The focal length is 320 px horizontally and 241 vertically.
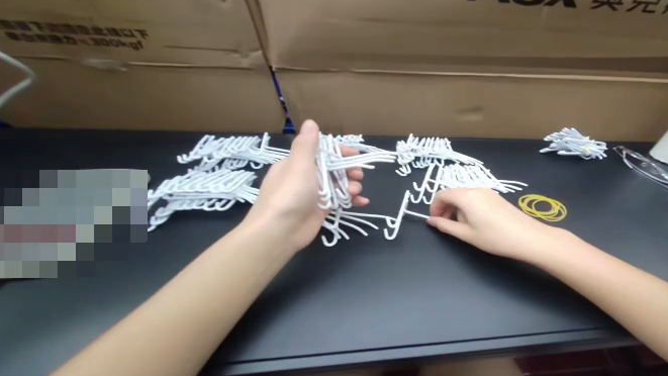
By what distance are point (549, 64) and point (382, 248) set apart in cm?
38.9

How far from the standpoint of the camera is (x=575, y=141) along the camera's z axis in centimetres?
39.3

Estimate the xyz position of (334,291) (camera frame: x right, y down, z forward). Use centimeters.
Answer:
(0.2, 12.3, 30.2)

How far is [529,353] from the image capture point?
428 mm

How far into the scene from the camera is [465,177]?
0.35 m

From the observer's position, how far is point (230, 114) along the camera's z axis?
1.749 ft

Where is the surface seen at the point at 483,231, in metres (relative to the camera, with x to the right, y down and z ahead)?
(0.121, 0.049, 0.244)

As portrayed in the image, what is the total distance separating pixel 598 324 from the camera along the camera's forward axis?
0.22 metres

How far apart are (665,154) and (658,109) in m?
0.10

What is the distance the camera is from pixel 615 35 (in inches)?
12.35

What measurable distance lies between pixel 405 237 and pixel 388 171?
0.14 meters

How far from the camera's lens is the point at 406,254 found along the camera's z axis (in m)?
0.31

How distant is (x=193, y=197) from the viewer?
1.315 ft

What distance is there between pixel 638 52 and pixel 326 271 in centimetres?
53.4

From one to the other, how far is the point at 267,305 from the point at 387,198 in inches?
7.12

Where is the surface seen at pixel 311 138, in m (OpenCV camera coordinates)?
(-0.015, -0.052, 0.272)

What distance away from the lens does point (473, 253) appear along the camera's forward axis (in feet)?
0.94

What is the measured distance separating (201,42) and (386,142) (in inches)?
11.04
